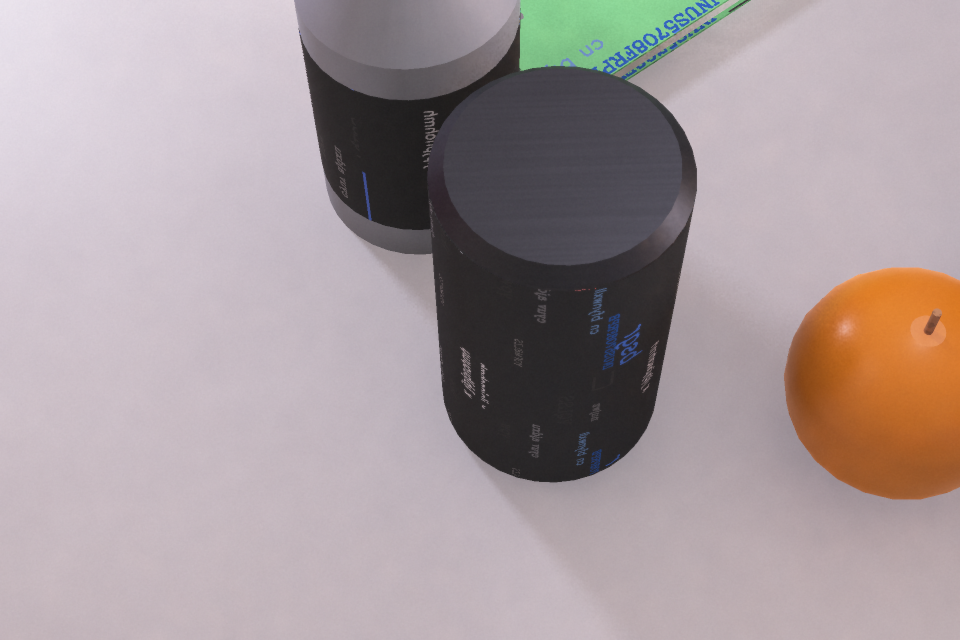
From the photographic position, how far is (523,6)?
0.546 m

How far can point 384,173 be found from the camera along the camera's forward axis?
47.0 cm

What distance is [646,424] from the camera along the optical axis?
467 mm

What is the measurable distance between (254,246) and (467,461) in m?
0.104

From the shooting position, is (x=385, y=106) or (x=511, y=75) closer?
(x=511, y=75)

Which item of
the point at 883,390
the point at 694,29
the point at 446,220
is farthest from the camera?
the point at 694,29

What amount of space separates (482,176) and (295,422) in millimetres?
136

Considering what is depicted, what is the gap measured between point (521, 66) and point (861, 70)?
11.9cm

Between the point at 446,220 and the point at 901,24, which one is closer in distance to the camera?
the point at 446,220

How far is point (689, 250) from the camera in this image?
0.508 metres

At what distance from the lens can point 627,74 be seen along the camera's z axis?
54.2cm

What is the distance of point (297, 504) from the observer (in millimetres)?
466

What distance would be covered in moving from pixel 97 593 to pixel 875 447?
22.6 cm

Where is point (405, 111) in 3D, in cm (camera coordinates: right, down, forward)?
(-2.1, -5.9, 44.1)

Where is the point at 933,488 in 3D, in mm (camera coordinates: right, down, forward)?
(126, 47, 432)

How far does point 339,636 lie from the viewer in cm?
44.5

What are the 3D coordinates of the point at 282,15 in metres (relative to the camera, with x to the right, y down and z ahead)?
(-0.071, -0.109, 0.558)

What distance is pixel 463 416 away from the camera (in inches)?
17.85

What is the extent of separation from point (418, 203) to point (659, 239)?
130mm

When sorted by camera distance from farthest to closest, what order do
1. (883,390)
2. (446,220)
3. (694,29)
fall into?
(694,29) > (883,390) > (446,220)

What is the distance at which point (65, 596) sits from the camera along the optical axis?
1.484ft

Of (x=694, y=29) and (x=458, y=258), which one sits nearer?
(x=458, y=258)

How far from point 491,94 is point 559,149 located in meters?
0.024
